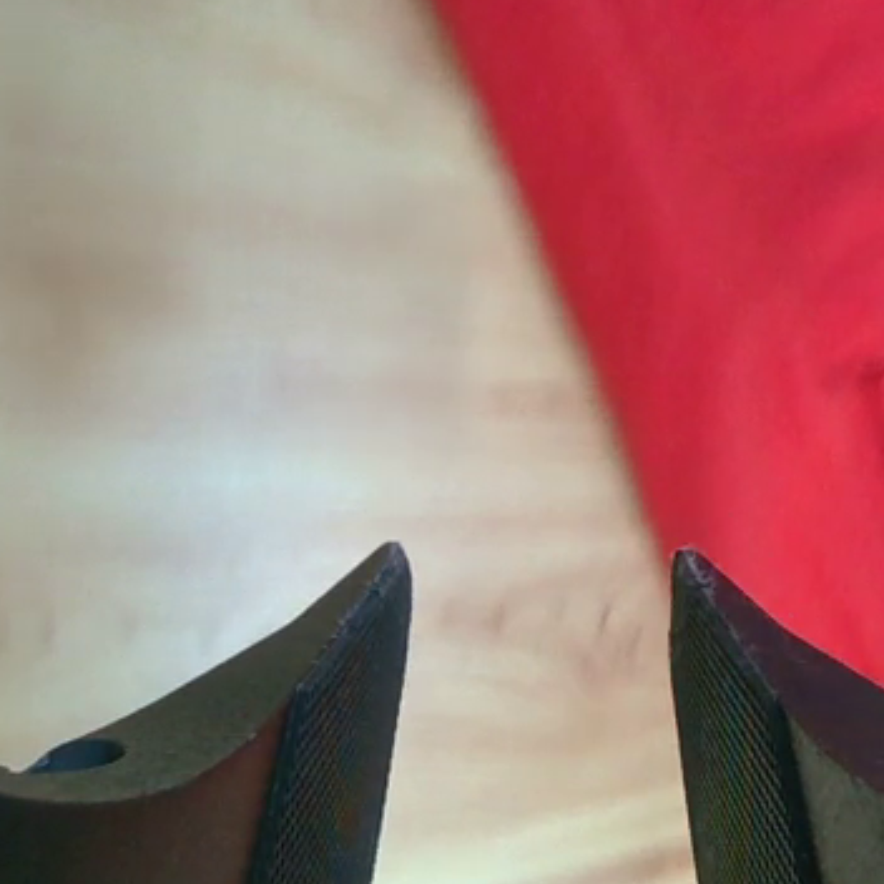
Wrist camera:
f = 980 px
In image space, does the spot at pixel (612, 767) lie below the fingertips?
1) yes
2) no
1
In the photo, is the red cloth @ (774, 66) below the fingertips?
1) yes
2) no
2
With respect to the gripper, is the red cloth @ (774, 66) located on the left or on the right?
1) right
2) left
1
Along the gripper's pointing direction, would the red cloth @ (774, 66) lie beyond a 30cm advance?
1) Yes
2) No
2
